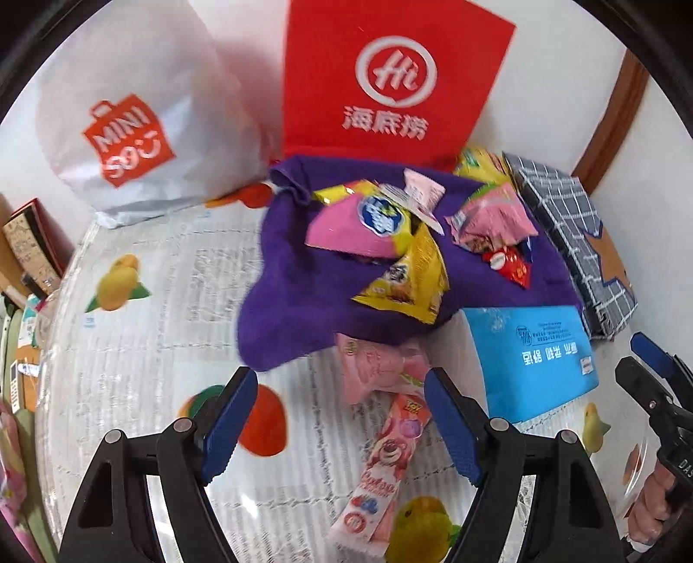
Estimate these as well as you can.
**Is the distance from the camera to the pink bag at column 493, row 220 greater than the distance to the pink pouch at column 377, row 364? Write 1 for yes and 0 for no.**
1

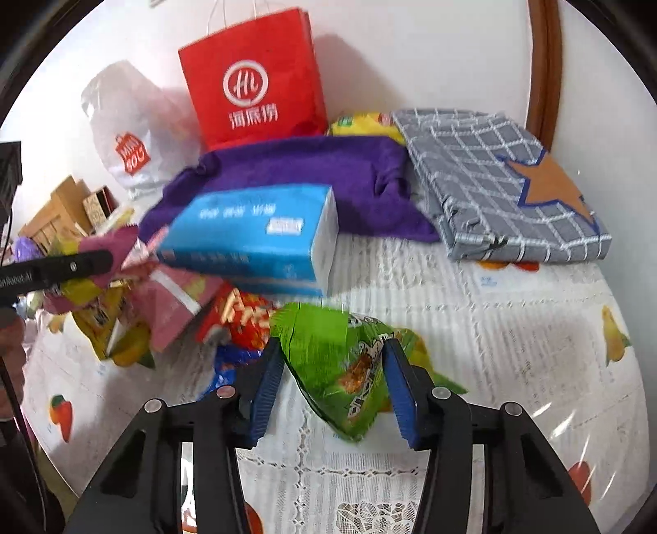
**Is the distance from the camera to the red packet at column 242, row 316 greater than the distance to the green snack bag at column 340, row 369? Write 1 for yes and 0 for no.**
1

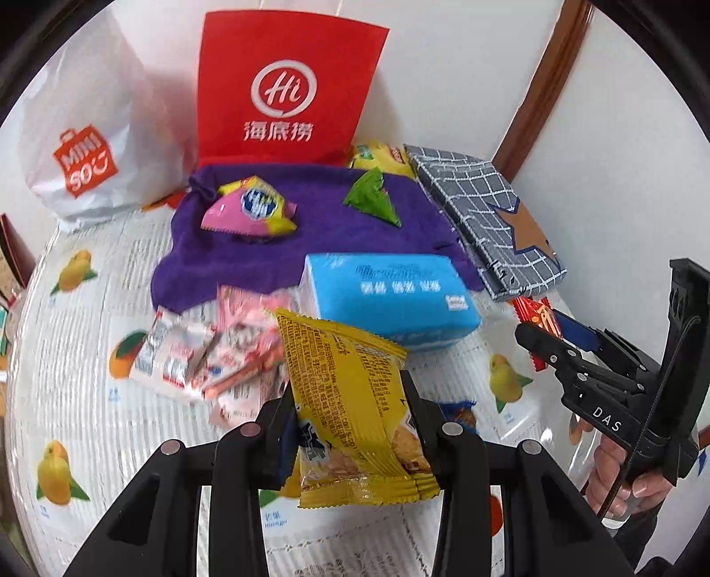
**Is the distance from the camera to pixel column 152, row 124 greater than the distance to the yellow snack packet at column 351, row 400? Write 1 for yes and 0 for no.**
1

